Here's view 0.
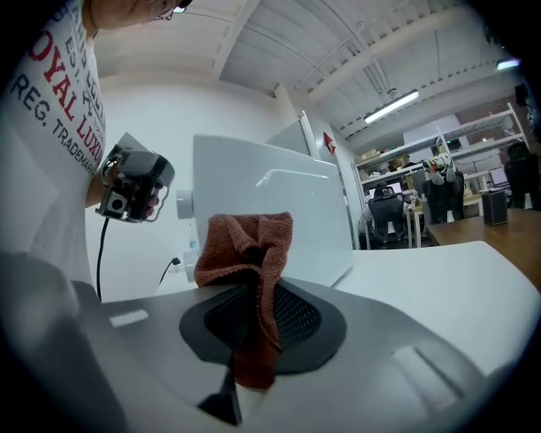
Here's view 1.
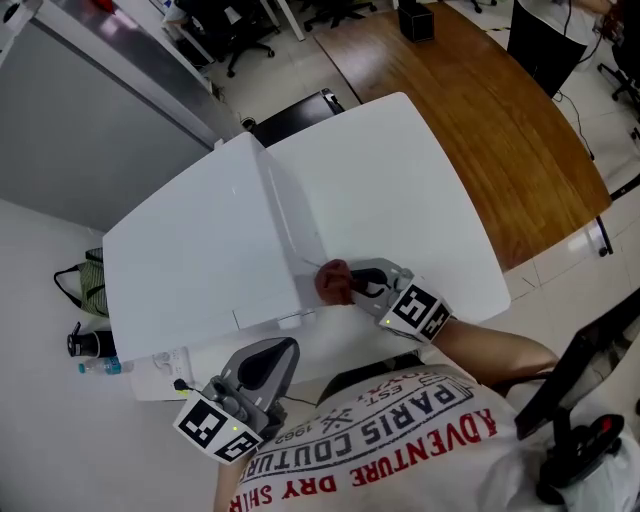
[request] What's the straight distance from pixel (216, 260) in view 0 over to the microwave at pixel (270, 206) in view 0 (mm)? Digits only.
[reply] 85
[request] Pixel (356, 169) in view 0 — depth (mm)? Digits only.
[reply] 2415
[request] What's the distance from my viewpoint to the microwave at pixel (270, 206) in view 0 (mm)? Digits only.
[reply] 152
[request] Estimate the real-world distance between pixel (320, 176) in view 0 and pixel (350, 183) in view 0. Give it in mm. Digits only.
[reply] 2562
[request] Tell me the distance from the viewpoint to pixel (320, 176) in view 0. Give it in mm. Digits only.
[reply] 224
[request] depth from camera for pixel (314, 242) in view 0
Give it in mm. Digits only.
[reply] 189
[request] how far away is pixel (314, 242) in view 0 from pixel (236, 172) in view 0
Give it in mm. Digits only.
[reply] 150
